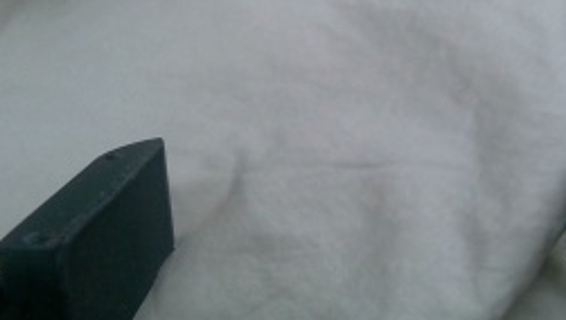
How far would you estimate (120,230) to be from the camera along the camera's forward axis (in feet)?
0.25

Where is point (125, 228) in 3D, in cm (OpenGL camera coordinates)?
(-2.4, -1.0, -7.7)

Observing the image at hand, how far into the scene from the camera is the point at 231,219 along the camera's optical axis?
0.10m

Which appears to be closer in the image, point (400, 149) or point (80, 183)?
point (80, 183)

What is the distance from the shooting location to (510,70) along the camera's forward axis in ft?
0.34

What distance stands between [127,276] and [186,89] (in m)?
0.06

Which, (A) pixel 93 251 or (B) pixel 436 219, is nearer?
(A) pixel 93 251

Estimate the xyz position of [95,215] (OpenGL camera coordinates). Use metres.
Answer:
(-0.025, -0.007, -0.069)

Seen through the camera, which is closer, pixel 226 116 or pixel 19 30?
pixel 226 116

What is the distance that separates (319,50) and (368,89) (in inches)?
0.71

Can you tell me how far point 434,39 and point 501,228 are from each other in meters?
0.05

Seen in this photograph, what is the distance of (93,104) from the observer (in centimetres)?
12.1

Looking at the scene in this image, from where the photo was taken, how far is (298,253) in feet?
0.31

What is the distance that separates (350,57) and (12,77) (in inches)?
3.35

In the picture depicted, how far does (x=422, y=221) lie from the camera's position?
0.09 metres

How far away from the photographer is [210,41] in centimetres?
12.9

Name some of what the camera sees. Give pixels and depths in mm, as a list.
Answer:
- cloth [355, 127]: 108 mm

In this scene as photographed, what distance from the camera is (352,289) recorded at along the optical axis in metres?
0.09
